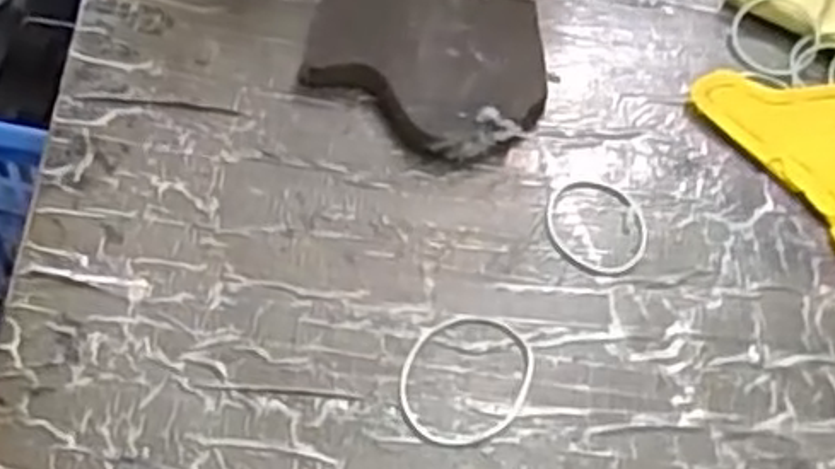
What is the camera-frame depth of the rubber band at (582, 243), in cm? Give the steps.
Edges: (543, 229), (649, 229)
Physical span parallel to the image plane ≈ 4.6 cm
Span in pixels = 649 - 543 = 106 px
Focal length ≈ 1050 px
Distance = focal length * physical span / span in pixels = 1050 * 4.6 / 106 = 45.6 cm
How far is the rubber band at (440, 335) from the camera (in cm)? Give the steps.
Edges: (396, 381), (533, 380)
Physical span parallel to the image plane ≈ 5.4 cm
Span in pixels = sqrt((533 - 396)^2 + (381 - 380)^2) = 137 px
Distance = focal length * physical span / span in pixels = 1050 * 5.4 / 137 = 41.4 cm
